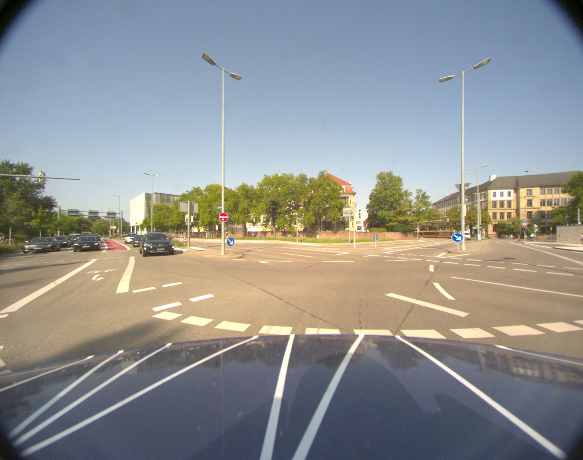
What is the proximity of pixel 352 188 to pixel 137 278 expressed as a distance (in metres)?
70.9

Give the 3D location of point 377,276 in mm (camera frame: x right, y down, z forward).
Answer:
(3049, 1581, 7348)

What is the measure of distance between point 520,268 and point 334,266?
7415mm

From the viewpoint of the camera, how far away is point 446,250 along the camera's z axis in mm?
16939

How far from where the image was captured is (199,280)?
716 centimetres

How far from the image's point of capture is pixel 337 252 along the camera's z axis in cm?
1544

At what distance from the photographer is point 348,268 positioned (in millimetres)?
8877

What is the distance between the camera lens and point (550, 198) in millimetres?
73979

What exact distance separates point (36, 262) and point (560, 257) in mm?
32308

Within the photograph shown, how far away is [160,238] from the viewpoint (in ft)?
52.6

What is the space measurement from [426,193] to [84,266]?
71977 mm

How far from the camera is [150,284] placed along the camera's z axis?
6.85 meters

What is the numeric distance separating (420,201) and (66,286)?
7336 cm

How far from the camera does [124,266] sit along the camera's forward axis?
1074cm

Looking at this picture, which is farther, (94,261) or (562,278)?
(94,261)

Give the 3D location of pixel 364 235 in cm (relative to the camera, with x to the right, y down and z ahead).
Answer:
(1968, 77, 5635)

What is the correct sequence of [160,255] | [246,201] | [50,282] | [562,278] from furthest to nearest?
[246,201] → [160,255] → [50,282] → [562,278]

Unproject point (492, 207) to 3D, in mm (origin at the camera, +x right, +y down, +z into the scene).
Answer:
(77516, -9737, 79552)

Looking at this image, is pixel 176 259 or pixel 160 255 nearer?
pixel 176 259

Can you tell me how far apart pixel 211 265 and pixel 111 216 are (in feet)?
197

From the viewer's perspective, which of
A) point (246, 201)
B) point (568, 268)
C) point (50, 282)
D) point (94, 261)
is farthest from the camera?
point (246, 201)

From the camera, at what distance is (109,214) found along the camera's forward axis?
52.5 m

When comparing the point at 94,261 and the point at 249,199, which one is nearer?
the point at 94,261
